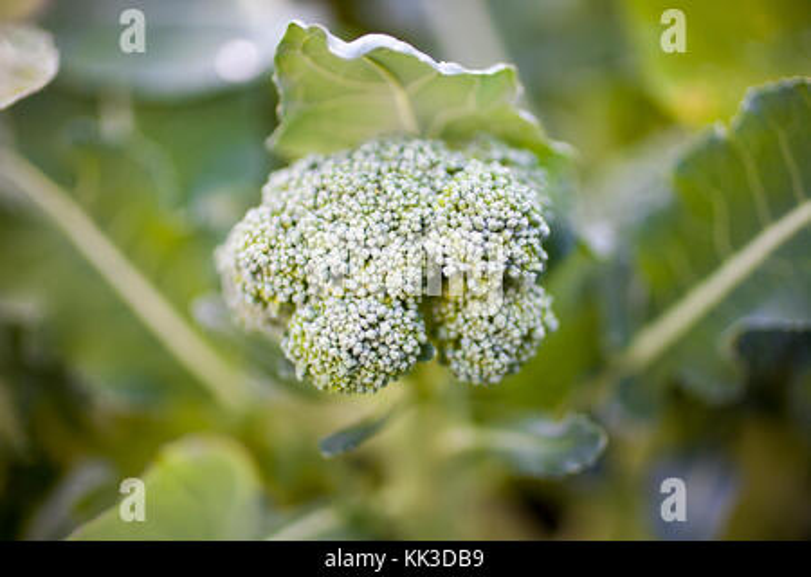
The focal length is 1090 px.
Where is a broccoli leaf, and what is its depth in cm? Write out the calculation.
Pixel: (390, 94)
Opposite edges: (274, 80), (563, 148)
Size in the image = √((563 − 274)² + (148 − 80)²) = 297 px
Real size ≈ 8.2 cm
Depth = focal length × real size ÷ size in the image = 1090 × 8.2 ÷ 297 = 30.1 cm
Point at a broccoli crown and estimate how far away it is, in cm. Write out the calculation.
Pixel: (397, 260)
Opposite edges: (224, 274), (545, 253)
Size in the image = √((545 − 224)² + (274 − 253)²) = 322 px
Real size ≈ 8.5 cm
Depth = focal length × real size ÷ size in the image = 1090 × 8.5 ÷ 322 = 28.8 cm
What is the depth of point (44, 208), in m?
0.386
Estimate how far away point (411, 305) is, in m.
0.284
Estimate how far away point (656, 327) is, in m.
0.376
